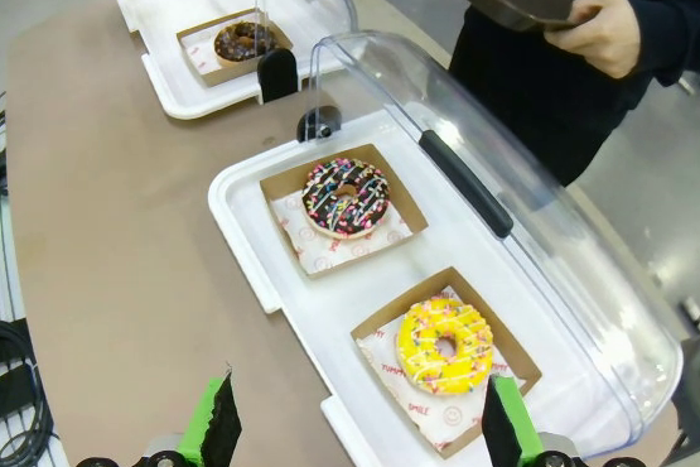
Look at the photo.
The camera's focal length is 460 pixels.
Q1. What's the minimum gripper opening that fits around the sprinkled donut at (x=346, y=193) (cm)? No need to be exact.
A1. 9 cm

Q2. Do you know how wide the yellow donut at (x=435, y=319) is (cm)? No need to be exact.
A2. 9 cm

